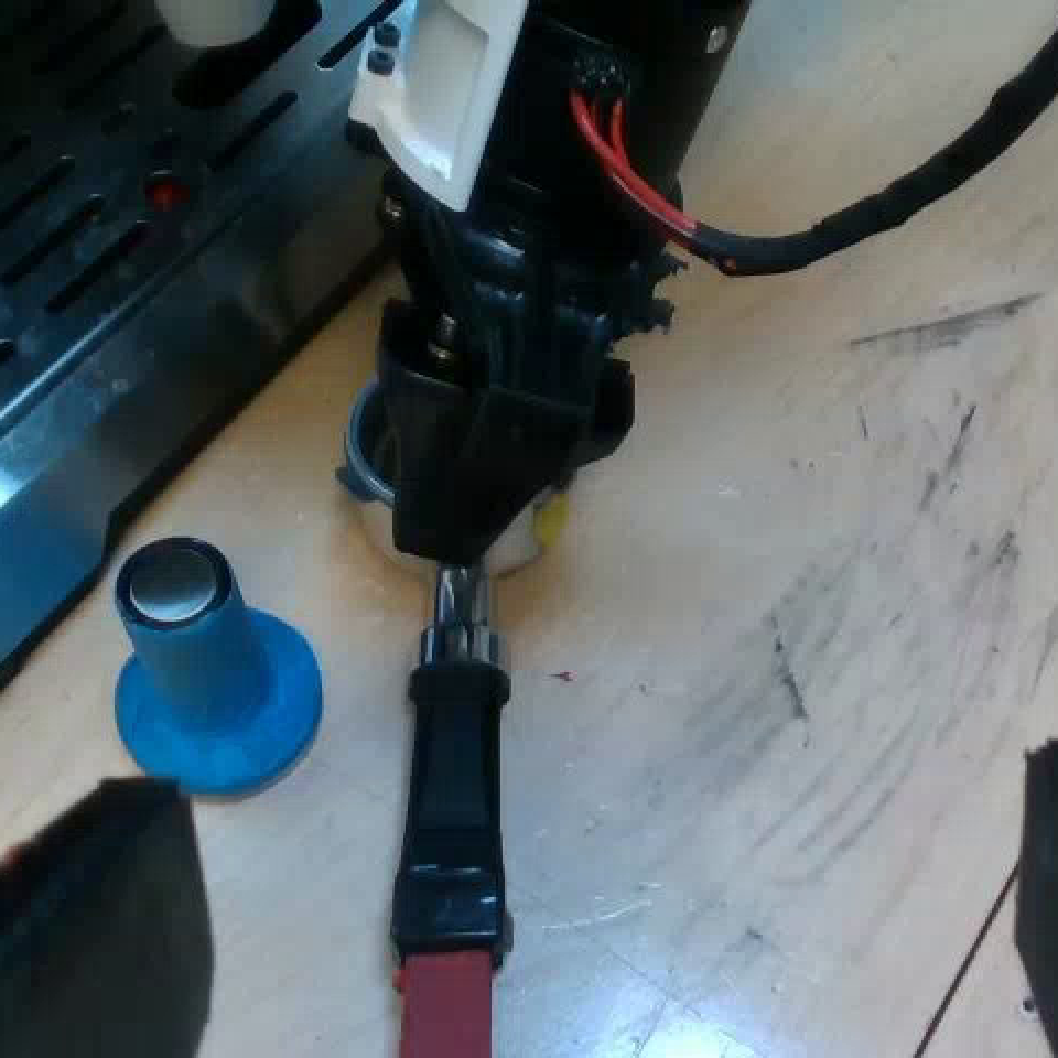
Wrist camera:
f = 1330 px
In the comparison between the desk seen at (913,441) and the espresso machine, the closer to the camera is the espresso machine.
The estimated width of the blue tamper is 4.8 centimeters.
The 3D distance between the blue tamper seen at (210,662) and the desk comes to 21.9 centimeters.
